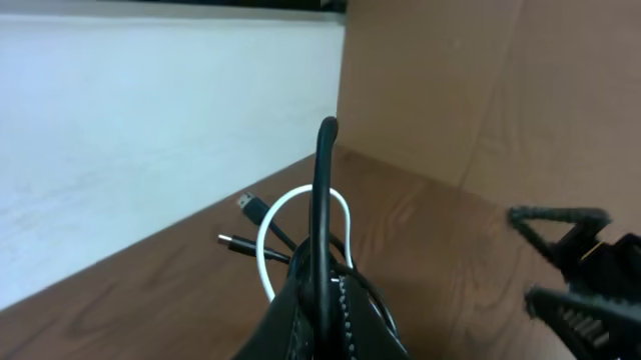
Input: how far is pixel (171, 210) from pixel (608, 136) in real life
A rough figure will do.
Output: 89 centimeters
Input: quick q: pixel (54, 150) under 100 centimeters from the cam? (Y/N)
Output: Y
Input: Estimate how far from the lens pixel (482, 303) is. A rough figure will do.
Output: 54 centimeters
